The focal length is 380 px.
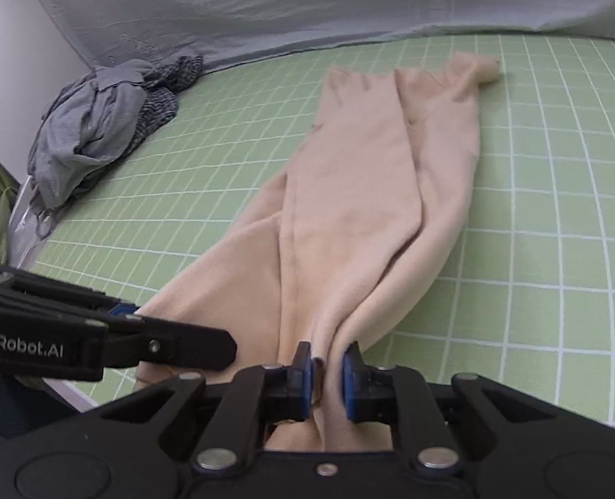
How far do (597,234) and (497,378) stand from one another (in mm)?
144

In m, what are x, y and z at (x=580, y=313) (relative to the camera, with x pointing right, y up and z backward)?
(0.182, -0.043, -0.202)

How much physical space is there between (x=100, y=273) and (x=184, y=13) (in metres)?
0.606

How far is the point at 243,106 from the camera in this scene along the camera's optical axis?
1.893ft

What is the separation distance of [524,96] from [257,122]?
35.8cm

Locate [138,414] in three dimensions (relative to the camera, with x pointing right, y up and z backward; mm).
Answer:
(-39, -37, -74)

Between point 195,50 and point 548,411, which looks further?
point 195,50

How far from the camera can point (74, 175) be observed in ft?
1.889

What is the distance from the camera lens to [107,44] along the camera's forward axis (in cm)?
82.2

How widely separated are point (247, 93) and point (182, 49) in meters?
0.351

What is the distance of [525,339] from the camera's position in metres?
0.209

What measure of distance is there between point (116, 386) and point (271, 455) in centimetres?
32.5

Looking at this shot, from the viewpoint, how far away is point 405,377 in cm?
9.0

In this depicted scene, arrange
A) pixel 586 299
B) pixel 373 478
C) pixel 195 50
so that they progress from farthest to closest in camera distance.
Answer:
pixel 195 50
pixel 586 299
pixel 373 478

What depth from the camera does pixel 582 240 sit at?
0.764 ft

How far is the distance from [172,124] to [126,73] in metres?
0.173

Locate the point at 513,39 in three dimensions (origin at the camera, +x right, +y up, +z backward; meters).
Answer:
(0.309, 0.325, -0.450)

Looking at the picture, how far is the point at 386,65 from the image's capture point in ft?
1.651

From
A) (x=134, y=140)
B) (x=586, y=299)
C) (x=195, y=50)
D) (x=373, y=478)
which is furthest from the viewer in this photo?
(x=195, y=50)

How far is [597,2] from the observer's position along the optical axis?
34.4 centimetres

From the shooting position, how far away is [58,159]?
0.535 m

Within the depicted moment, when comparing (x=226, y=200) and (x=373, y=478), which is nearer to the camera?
(x=373, y=478)

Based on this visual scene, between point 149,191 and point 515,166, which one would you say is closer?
point 515,166
